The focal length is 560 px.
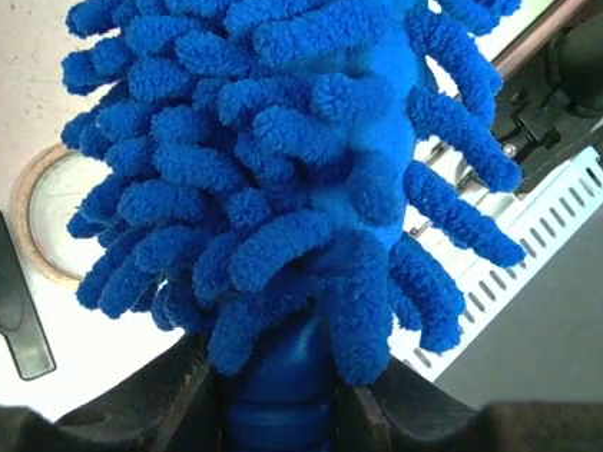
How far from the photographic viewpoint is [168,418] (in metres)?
0.074

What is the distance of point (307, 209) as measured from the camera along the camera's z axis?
95 millimetres

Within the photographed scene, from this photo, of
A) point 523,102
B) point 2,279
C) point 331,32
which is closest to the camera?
point 331,32

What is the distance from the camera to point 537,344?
1.345ft

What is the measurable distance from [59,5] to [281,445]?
32.2 centimetres

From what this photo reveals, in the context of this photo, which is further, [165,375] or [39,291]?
[39,291]

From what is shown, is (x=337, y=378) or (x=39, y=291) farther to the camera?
(x=39, y=291)

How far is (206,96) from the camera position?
0.328ft

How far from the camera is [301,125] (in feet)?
0.300

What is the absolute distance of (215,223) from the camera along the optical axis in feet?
0.341

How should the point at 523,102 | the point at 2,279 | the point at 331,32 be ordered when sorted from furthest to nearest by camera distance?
the point at 523,102 → the point at 2,279 → the point at 331,32

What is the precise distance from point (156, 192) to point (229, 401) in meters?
0.041

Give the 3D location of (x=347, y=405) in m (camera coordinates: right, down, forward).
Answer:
(0.007, 0.029, 0.090)

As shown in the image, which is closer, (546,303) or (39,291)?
(39,291)

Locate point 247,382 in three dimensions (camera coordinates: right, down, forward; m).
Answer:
(-0.010, 0.028, 0.100)

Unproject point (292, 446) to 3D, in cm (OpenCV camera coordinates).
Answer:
(-0.2, 4.0, 10.0)

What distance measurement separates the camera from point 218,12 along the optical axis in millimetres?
100

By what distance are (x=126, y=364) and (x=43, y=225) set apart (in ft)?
0.319

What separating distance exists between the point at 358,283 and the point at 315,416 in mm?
28

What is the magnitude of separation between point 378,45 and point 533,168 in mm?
331

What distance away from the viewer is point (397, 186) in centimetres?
9.5

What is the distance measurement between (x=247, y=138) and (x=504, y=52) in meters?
0.365

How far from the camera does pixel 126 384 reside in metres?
0.090
